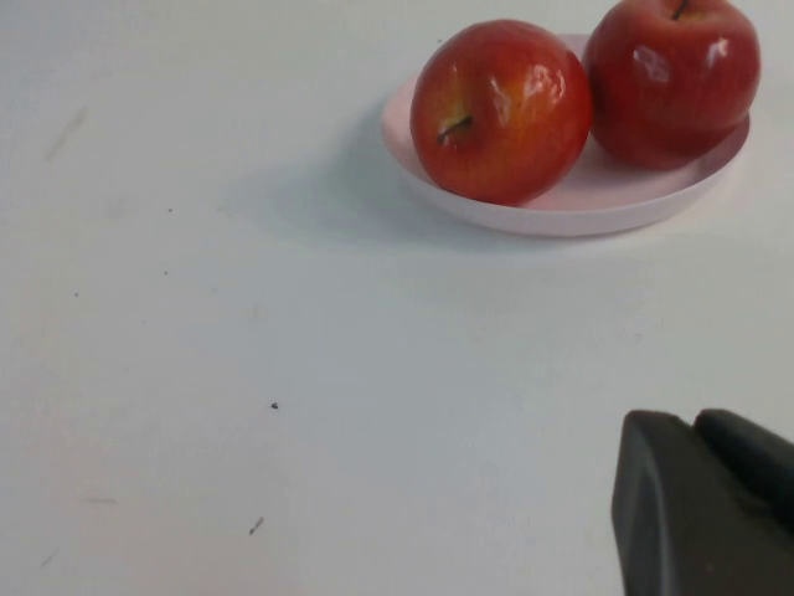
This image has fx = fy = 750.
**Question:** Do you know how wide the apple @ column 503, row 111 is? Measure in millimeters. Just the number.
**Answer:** 77

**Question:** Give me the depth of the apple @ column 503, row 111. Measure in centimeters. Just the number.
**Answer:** 30.5

